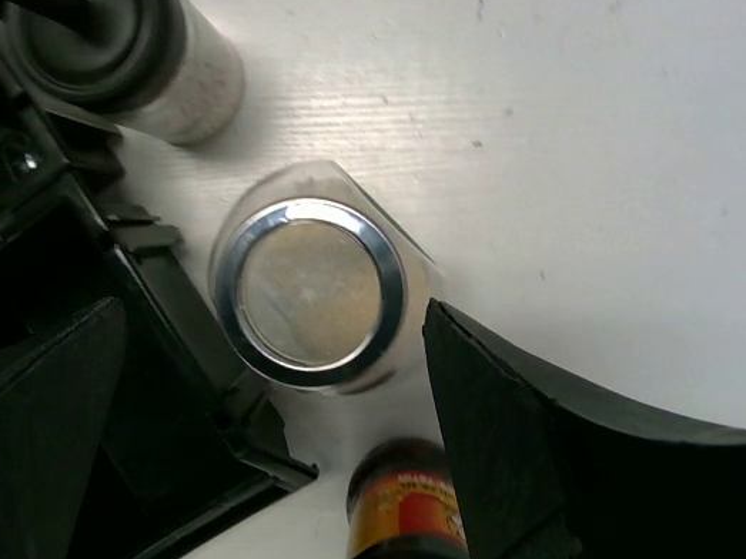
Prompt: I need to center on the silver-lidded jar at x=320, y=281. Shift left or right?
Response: right

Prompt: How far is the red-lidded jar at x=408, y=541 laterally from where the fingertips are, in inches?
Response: 1.8 right

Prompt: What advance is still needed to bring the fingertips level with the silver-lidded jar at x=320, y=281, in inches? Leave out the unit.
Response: 1.3

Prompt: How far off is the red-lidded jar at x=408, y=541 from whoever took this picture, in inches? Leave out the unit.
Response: 7.7

